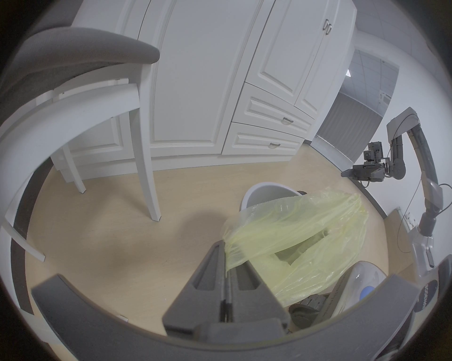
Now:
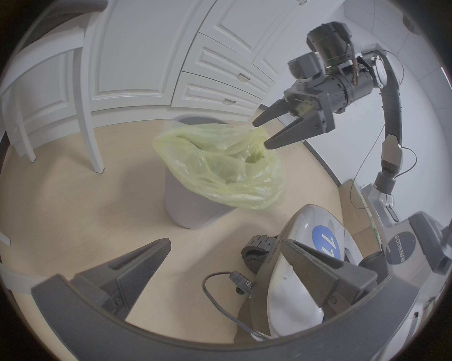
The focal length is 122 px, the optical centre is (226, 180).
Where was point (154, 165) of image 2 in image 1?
[209, 217]
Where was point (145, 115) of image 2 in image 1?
[197, 162]
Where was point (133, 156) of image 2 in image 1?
[188, 206]
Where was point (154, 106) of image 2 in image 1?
[206, 154]
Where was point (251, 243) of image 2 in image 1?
[301, 301]
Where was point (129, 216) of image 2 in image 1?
[185, 268]
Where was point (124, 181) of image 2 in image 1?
[181, 232]
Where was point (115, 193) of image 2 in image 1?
[172, 244]
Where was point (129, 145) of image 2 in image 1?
[184, 193]
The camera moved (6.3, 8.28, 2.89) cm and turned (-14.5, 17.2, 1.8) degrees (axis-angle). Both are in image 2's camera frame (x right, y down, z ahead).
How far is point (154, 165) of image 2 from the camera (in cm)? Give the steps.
Same point in image 1: (209, 217)
Lens distortion: too large to triangulate
Estimated depth ~ 39.9 cm
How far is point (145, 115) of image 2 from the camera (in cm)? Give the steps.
Same point in image 1: (197, 162)
Lens distortion: too large to triangulate
Estimated depth ~ 47.8 cm
